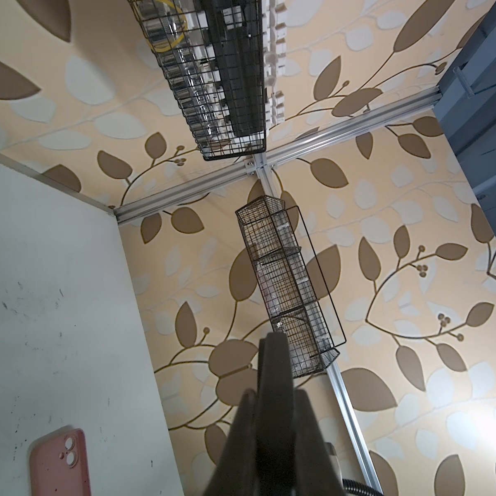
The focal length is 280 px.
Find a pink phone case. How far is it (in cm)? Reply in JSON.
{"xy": [57, 462], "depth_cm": 36.1}
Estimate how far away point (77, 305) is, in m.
0.490
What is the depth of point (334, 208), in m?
0.767
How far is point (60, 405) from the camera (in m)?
0.397
